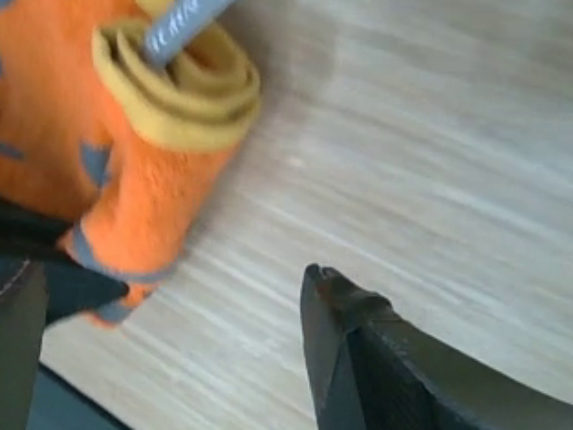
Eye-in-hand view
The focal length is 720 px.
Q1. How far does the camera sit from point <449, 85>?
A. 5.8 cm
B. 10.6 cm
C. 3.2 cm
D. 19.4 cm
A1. D. 19.4 cm

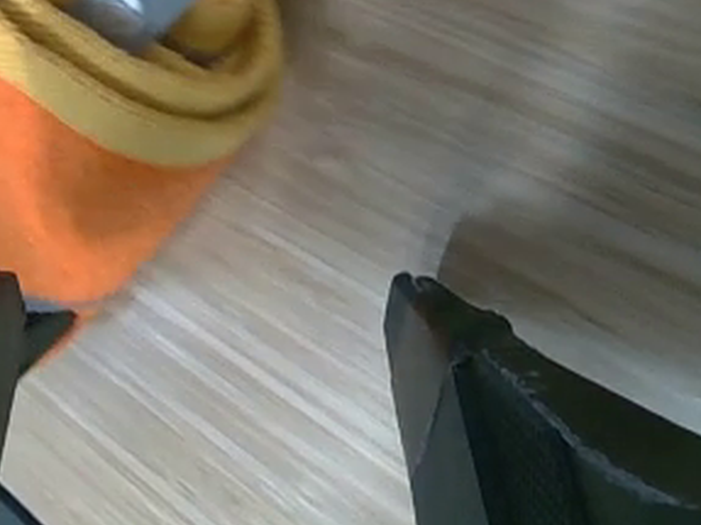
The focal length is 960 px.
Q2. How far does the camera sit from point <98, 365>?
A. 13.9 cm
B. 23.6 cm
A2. B. 23.6 cm

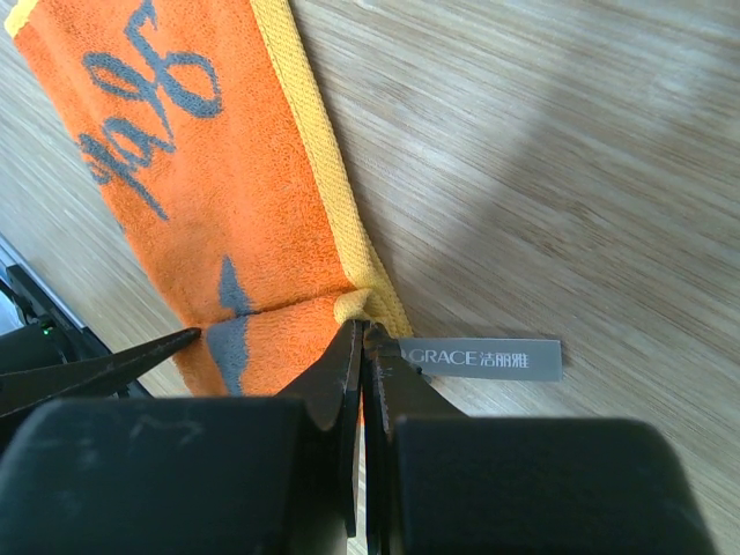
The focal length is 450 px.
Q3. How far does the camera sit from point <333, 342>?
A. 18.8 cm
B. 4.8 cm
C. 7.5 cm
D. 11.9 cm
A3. D. 11.9 cm

